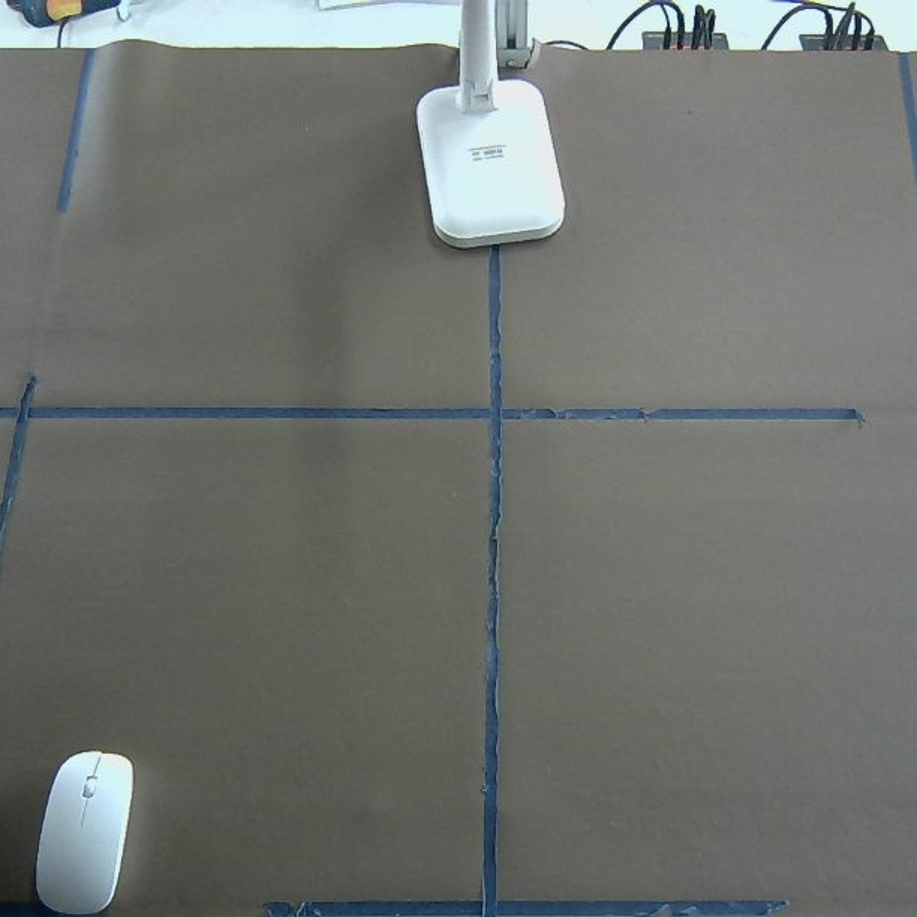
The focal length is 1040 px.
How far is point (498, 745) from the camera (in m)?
0.799
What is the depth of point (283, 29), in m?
1.194
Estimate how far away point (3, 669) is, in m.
0.818
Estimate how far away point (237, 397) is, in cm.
90.2
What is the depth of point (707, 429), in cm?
89.6
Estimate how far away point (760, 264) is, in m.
0.955
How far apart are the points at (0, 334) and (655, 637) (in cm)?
63.7
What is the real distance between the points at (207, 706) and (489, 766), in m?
0.226
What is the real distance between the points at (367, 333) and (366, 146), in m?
0.206
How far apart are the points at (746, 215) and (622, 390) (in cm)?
22.6
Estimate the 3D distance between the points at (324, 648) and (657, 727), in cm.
26.9
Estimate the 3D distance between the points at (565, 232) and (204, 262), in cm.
33.3
